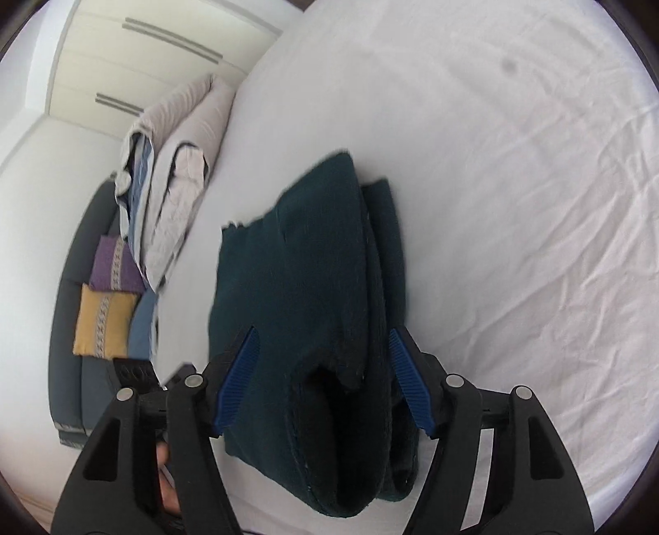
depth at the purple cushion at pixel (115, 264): 108.9 centimeters
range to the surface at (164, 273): 78.3 centimeters
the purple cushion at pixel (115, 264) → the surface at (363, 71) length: 151.4 centimeters
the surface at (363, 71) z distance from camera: 23.2 centimeters
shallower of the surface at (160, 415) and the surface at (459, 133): The surface at (160, 415)
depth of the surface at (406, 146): 17.0 centimeters
